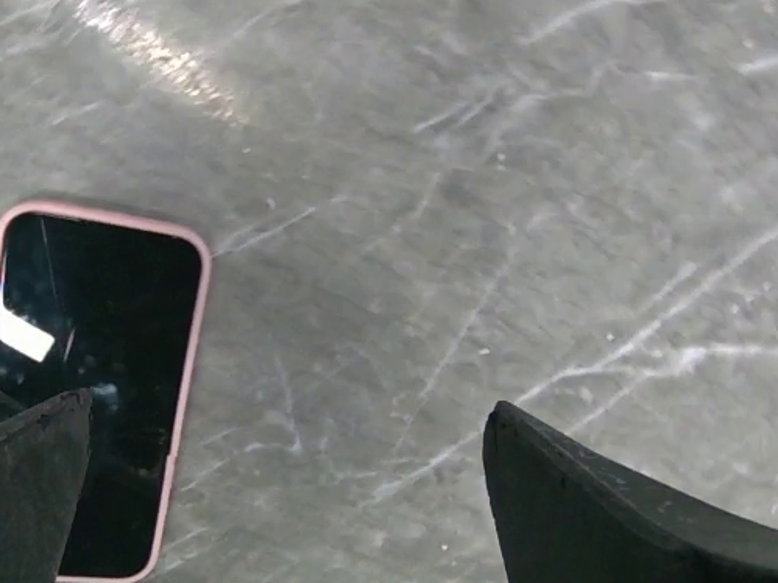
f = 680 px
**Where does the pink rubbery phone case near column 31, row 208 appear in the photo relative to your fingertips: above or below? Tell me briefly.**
The pink rubbery phone case near column 31, row 208 appears above the fingertips in the photo.

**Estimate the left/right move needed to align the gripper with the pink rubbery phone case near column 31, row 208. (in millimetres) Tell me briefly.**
Estimate: 92 mm left.

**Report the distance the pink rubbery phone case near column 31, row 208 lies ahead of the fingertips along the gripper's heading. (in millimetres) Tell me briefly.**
Around 97 mm forward.

